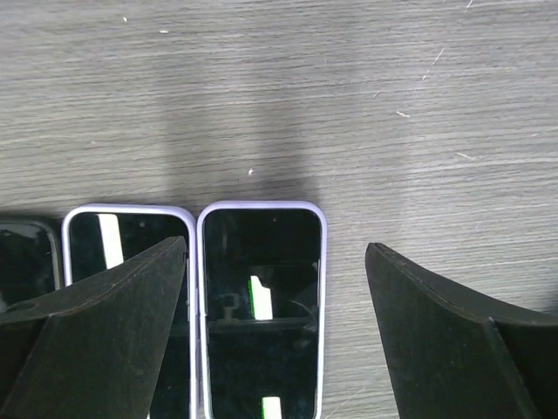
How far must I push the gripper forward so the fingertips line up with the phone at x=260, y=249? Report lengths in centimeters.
The along-axis distance from the fingertips to the phone at x=260, y=249 works out to 2.8 cm.
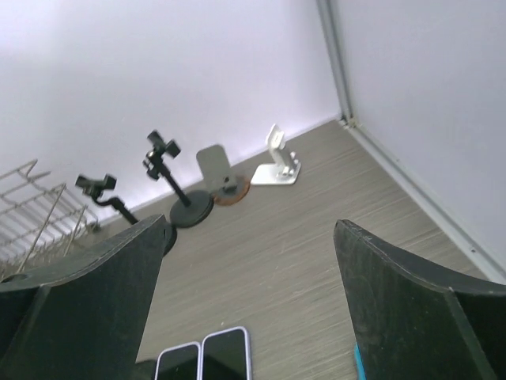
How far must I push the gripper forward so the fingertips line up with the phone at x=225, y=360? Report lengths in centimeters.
The along-axis distance from the fingertips to the phone at x=225, y=360 works out to 1.2 cm.
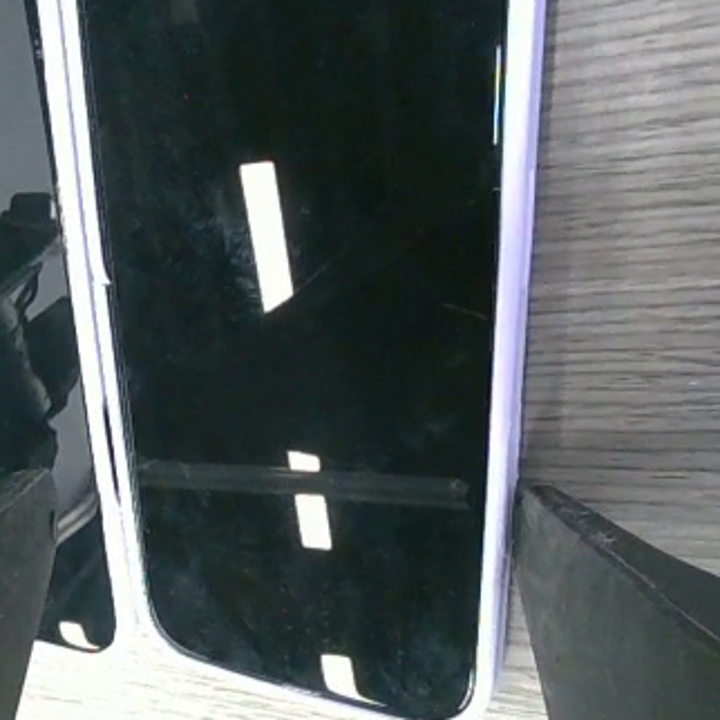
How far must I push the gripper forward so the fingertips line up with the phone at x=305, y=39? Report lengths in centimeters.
The along-axis distance from the fingertips to the phone at x=305, y=39 works out to 4.0 cm.
